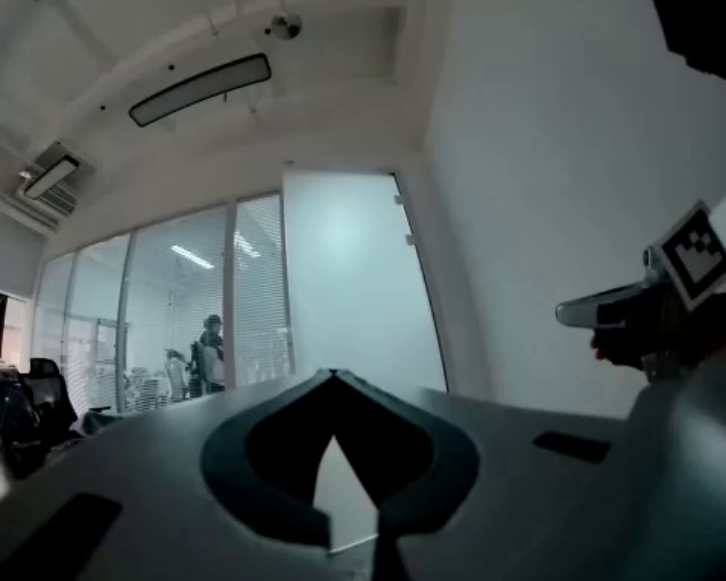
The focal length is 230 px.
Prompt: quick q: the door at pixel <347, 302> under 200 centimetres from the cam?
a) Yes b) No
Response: a

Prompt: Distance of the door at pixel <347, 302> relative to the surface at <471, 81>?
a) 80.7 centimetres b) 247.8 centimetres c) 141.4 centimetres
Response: c

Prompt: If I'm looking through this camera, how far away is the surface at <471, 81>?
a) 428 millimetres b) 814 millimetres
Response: b

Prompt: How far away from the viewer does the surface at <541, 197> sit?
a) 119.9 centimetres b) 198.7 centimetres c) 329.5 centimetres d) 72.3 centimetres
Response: d

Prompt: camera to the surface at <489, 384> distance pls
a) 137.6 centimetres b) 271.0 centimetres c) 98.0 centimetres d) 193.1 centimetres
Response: a

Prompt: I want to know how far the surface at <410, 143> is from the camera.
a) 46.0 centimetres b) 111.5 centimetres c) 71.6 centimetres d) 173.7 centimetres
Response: d

